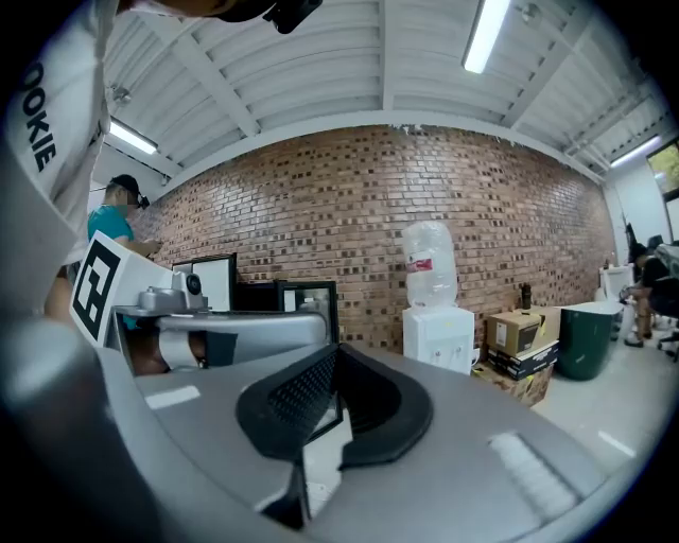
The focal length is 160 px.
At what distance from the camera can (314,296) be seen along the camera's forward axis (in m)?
0.905

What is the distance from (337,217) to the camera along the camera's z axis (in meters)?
1.157

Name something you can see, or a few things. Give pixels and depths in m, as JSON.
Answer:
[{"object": "dispenser", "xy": [437, 333], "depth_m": 0.624}]

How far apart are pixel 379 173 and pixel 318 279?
37.46 inches

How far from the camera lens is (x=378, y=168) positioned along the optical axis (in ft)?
3.761

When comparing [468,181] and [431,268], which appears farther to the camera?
[468,181]

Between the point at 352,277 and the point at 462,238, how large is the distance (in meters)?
0.878

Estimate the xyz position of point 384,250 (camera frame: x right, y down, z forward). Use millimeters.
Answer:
(310, -121, 1094)

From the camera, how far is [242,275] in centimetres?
123.8

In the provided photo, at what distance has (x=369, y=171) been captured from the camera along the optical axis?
1154 millimetres

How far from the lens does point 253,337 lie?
2.94 inches

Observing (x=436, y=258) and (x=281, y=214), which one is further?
(x=281, y=214)

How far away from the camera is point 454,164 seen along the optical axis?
1.064m

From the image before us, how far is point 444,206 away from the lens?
105.7 centimetres

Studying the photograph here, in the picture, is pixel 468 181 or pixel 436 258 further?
pixel 468 181

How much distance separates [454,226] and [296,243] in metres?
1.207

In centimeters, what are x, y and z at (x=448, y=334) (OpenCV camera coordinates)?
(48.9, 30.2, 61.6)

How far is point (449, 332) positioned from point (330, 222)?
39.76 inches
